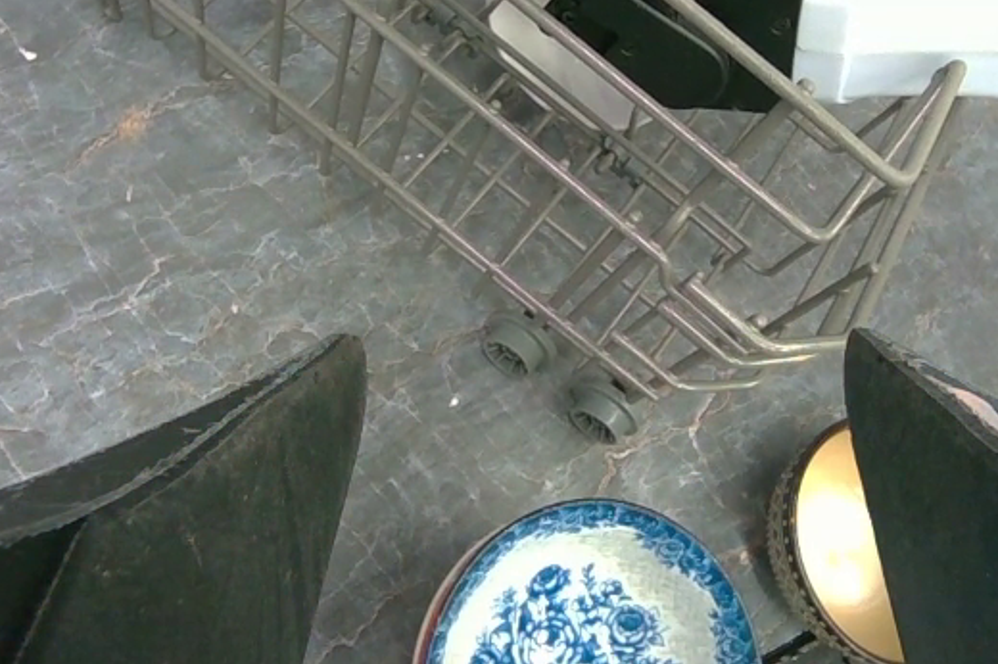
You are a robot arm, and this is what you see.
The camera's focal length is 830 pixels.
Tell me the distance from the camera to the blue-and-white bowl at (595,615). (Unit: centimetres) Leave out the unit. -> 31.9
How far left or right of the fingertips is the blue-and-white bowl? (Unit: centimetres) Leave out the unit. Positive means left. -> 0.4
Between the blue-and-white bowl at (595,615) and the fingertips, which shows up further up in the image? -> the fingertips
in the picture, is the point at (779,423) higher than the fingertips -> no
